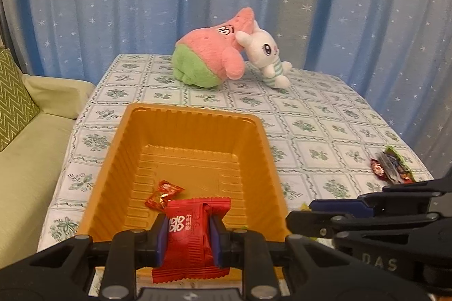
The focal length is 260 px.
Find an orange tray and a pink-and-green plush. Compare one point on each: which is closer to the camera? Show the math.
Orange tray: at (207, 152), depth ≈ 42.3 cm
Pink-and-green plush: at (207, 57), depth ≈ 52.6 cm
Depths: 42.3 < 52.6
Closer to the camera: orange tray
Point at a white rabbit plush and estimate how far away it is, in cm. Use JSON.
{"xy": [262, 51], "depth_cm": 55.7}
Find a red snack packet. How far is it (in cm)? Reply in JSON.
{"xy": [188, 256], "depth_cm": 13.5}
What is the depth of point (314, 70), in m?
0.871
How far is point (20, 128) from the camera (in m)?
0.930
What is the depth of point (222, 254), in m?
0.098
